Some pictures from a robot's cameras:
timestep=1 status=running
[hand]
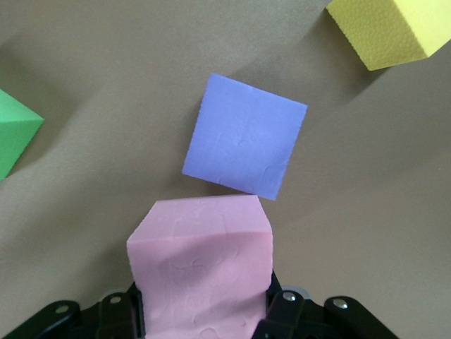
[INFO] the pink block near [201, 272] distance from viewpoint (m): 0.11
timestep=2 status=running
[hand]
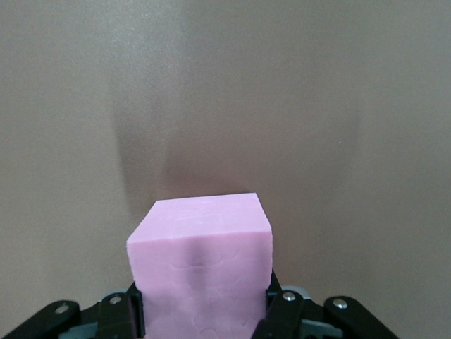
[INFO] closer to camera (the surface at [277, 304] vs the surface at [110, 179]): surface at [277, 304]
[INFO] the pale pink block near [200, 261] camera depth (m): 0.11
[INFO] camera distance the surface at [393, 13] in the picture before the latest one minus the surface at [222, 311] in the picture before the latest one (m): 0.04
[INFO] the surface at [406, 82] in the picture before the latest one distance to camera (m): 0.22
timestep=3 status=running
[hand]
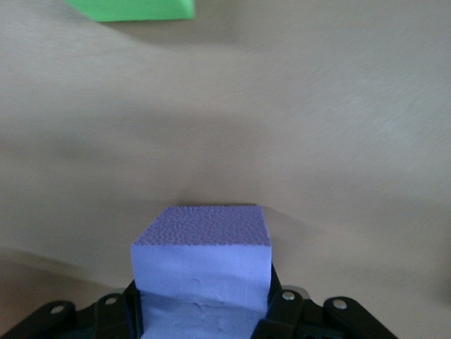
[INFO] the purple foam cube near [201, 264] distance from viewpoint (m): 0.11
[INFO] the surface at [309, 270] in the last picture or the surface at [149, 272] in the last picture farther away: surface at [309, 270] in the last picture
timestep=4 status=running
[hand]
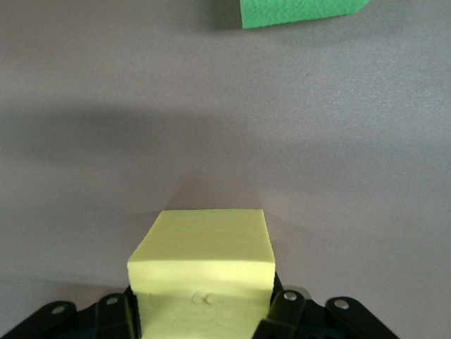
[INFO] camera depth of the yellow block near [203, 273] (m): 0.11
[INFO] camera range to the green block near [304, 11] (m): 0.13
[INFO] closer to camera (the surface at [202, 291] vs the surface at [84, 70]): surface at [202, 291]
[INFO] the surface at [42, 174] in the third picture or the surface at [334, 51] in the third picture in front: surface at [334, 51] in the third picture
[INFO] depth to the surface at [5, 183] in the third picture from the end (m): 0.16
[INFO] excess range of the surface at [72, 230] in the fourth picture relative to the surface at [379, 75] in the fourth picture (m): 0.03
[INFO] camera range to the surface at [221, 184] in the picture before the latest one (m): 0.17
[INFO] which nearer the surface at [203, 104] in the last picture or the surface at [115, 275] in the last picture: surface at [203, 104] in the last picture
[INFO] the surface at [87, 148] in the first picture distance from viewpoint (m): 0.21
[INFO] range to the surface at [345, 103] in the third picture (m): 0.16
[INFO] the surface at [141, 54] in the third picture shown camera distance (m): 0.16
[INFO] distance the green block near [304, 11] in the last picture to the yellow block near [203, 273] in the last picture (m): 0.12
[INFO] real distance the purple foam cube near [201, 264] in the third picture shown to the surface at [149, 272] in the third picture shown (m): 0.02
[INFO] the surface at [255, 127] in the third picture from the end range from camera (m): 0.16
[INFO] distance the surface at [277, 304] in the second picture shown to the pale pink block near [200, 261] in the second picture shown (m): 0.03
